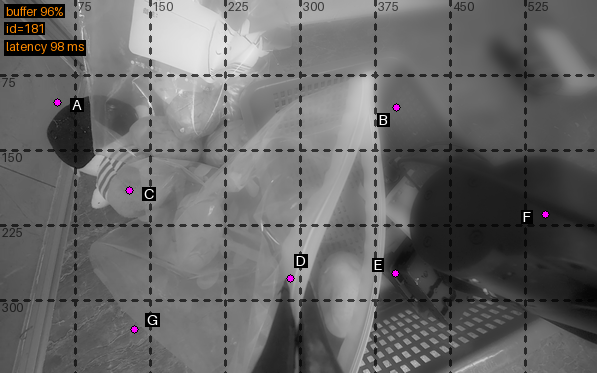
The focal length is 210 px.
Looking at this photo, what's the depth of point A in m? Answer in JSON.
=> {"value_m": 0.414}
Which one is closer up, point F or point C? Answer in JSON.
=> {"value": "point F"}
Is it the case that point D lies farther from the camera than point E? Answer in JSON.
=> {"value": false}
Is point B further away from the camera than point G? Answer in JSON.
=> {"value": true}
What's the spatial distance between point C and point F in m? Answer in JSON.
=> {"value_m": 0.374}
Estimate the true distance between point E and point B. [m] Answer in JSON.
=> {"value_m": 0.247}
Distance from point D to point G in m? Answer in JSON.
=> {"value_m": 0.311}
